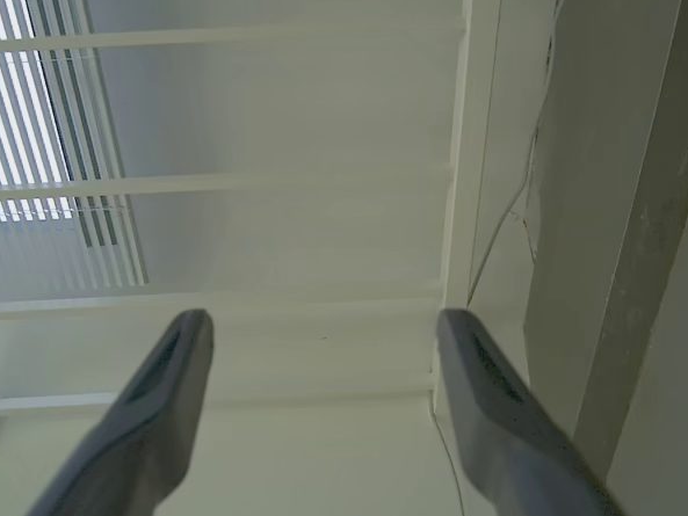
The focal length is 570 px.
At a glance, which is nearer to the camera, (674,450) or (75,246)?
(674,450)

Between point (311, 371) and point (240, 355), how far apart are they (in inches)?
5.29

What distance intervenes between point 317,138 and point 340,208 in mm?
131

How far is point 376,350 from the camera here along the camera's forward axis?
3.455 feet

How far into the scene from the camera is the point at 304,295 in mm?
1059

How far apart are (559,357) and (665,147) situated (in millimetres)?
384

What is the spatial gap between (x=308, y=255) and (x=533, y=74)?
489mm

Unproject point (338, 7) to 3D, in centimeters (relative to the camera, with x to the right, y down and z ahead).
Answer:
(-1.0, -40.1, 92.5)

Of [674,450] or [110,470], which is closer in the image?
[110,470]

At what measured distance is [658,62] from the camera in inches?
25.59

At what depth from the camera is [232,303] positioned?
3.383 feet

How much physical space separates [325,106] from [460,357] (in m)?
0.944

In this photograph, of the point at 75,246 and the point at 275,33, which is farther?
the point at 75,246

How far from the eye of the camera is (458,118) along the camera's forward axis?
0.796m

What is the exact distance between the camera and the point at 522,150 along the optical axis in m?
1.008

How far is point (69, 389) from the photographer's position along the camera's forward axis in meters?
0.998

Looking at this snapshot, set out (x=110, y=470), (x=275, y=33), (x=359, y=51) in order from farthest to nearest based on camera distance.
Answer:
(x=359, y=51)
(x=275, y=33)
(x=110, y=470)

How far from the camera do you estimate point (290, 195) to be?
103.8cm

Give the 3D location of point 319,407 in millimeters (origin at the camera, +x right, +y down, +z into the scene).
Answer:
(-44, 271, 1015)

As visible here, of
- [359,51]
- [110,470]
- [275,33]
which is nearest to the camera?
[110,470]

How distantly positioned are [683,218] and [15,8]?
0.924 metres

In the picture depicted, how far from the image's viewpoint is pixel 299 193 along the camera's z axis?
1037mm

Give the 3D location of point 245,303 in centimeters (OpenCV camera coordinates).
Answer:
(-18.3, 8.5, 104.1)
